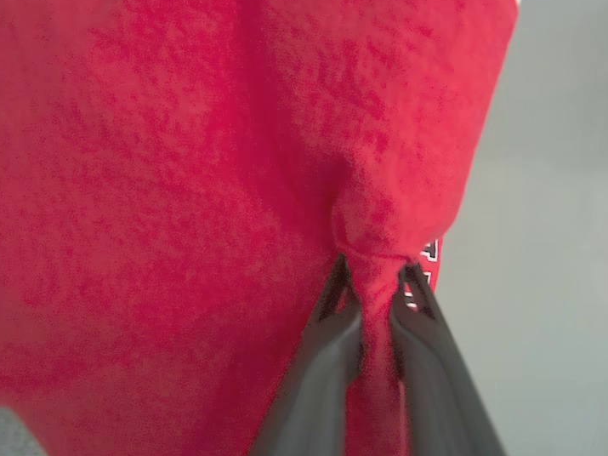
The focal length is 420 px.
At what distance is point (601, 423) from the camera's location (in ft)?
3.87

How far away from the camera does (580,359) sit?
110.4cm

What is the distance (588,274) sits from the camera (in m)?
1.09

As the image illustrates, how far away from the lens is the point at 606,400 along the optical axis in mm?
1200

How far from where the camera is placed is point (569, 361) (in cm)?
107.3
